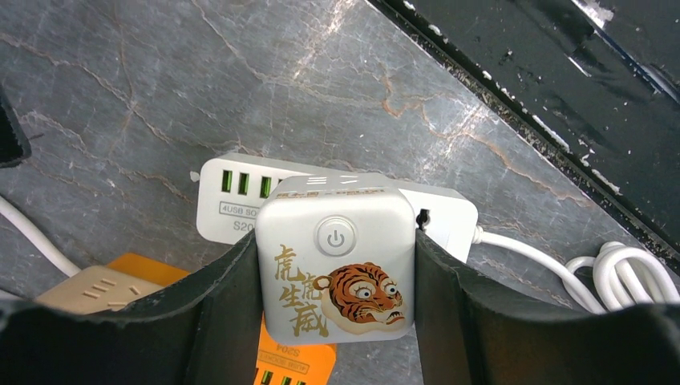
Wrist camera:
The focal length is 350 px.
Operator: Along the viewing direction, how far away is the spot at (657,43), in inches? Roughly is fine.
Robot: 8 inches.
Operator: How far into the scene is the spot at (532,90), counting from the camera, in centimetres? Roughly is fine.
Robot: 21 centimetres.
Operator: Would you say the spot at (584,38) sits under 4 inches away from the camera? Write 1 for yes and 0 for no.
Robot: 0
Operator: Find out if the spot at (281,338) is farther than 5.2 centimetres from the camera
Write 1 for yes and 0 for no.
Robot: 1
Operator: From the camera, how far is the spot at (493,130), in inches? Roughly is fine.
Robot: 9 inches.
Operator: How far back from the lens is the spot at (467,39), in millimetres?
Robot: 205 millimetres.
